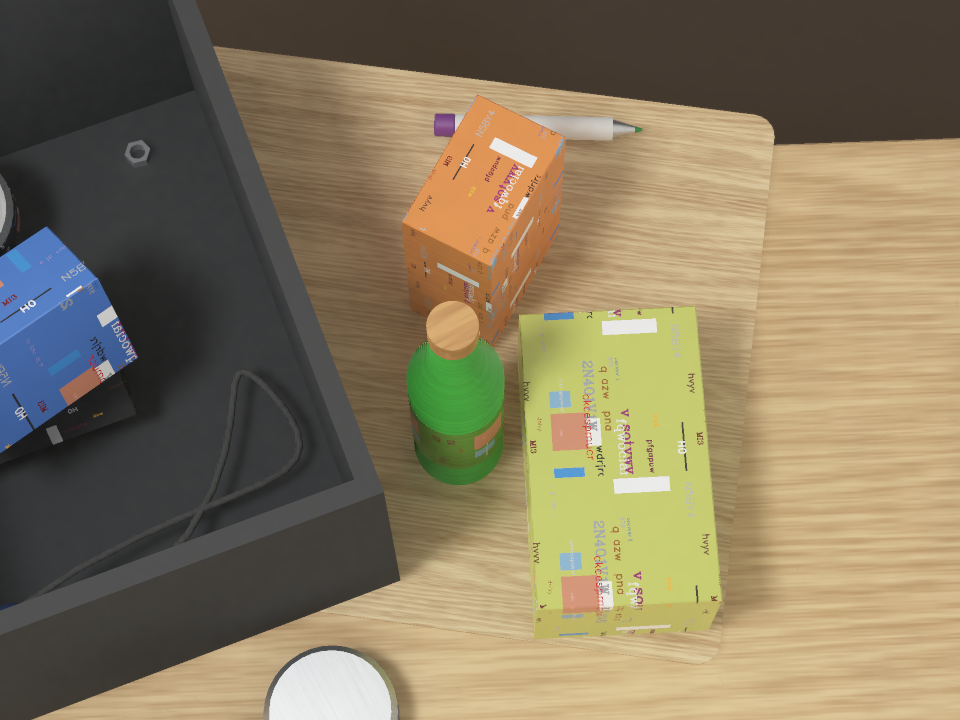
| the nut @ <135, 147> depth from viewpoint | 1.46 m |
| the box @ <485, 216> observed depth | 1.28 m |
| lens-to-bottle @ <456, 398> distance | 1.24 m |
